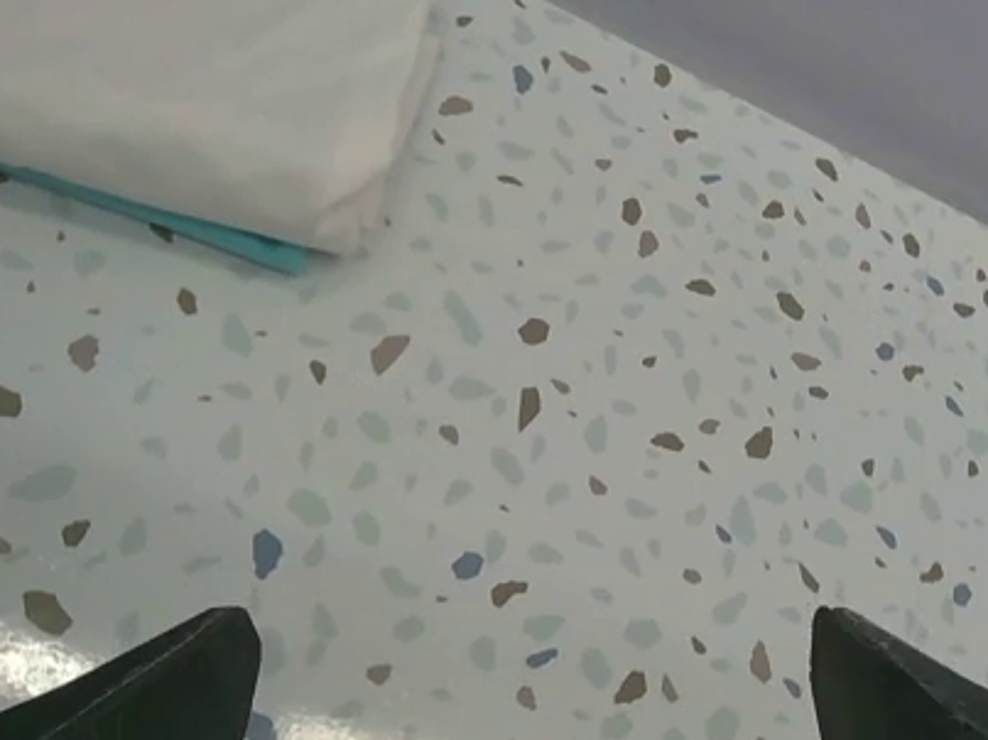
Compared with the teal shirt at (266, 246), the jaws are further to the right in the image.
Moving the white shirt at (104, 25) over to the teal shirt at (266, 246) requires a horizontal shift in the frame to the right.
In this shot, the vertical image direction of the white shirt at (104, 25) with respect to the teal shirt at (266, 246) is up.
